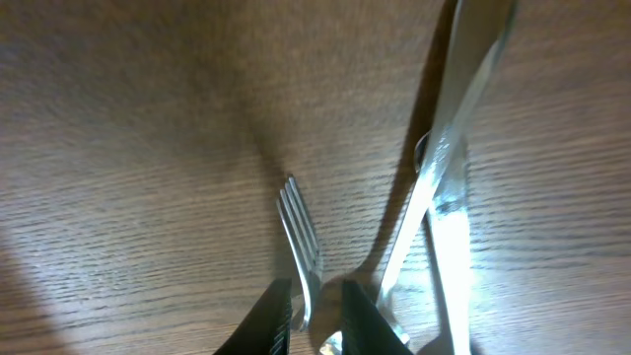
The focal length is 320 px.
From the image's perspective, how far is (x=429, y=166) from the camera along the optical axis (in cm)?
11.8

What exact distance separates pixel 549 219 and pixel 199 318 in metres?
0.17

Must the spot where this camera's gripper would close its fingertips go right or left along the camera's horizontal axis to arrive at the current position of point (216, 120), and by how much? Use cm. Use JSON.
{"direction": "left", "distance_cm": 3.4}

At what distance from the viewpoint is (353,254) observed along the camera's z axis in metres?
0.14

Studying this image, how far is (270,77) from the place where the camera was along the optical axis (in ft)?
0.36

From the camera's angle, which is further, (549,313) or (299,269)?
(549,313)

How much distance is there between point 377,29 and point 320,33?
19mm

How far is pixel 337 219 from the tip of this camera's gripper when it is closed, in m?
0.04

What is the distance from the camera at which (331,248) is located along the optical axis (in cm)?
13.8

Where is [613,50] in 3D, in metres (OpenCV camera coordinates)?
(0.105, -0.044, 0.111)

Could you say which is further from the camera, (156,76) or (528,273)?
(528,273)

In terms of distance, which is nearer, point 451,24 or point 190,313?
point 451,24

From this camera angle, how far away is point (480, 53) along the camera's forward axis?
10.3 centimetres

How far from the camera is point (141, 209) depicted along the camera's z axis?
0.417ft

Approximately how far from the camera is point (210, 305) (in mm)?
149

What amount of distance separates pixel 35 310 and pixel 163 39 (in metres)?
0.14

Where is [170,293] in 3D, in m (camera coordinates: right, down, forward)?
(-0.065, 0.054, 0.145)

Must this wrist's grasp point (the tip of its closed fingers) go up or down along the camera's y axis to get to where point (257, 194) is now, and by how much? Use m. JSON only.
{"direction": "up", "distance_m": 0.028}

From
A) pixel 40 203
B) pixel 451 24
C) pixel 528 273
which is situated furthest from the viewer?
pixel 528 273

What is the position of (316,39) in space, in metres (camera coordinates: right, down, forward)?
(0.001, -0.045, 0.105)

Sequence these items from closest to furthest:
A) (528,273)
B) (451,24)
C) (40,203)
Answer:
(451,24), (40,203), (528,273)

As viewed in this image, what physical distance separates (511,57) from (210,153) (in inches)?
4.40

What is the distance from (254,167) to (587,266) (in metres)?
0.16

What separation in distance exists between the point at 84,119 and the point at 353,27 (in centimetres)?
10.0

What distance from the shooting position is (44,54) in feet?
0.34

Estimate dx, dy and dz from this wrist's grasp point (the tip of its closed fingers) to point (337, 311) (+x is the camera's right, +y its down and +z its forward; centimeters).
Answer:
(1.2, 3.0, 5.9)

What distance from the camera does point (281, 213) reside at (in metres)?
0.13
